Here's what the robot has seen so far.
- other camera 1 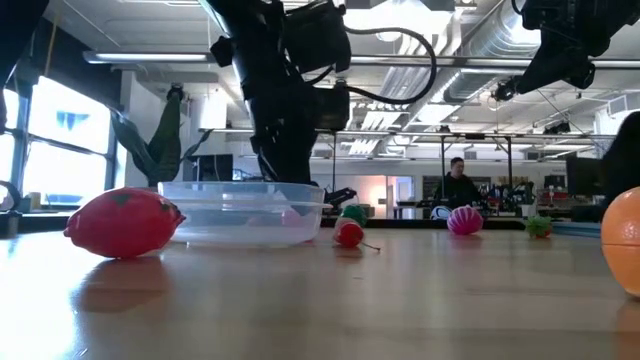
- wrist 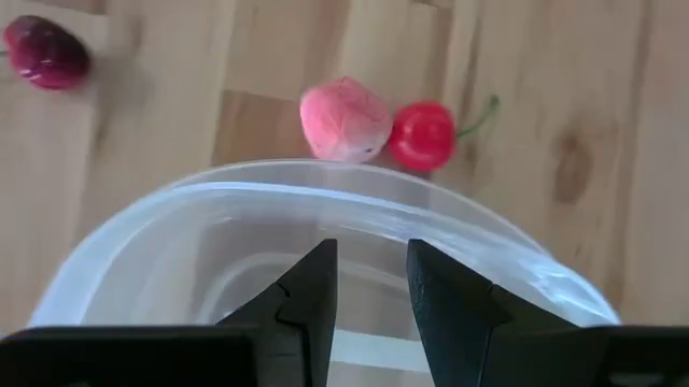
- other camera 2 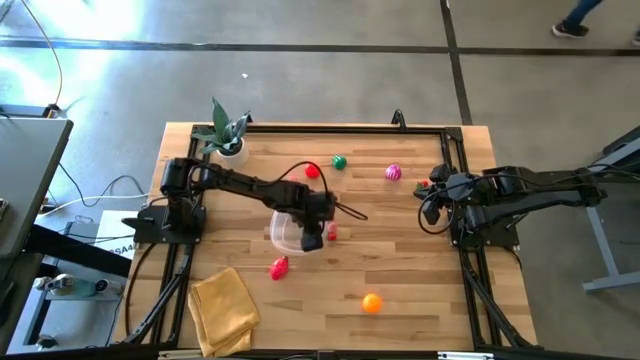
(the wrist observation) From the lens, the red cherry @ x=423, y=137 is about 13 cm away.
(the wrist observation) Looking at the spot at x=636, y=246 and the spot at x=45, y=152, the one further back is the spot at x=636, y=246.
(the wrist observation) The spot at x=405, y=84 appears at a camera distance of 14 cm.
